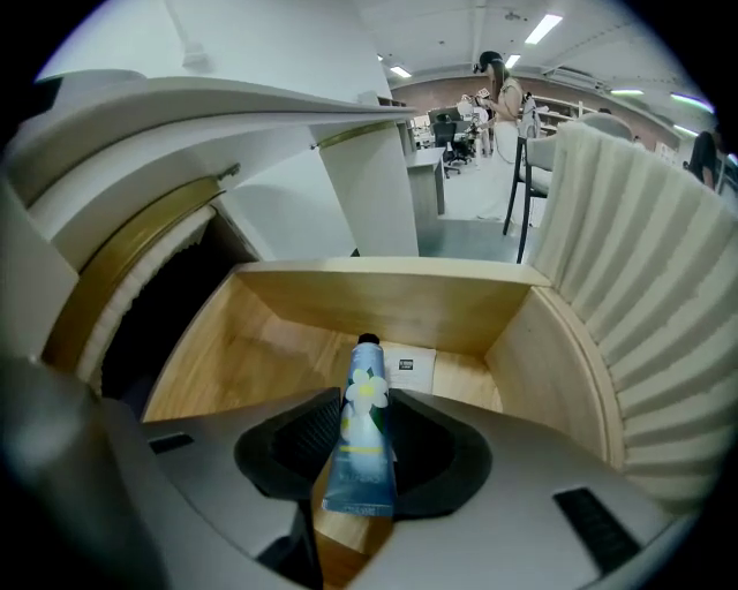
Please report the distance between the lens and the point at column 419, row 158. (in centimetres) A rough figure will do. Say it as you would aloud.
One hundred twenty centimetres.

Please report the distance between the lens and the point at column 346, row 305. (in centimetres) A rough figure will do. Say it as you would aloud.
Fifteen centimetres.

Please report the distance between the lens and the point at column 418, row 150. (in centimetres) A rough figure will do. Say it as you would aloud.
One hundred forty-seven centimetres.

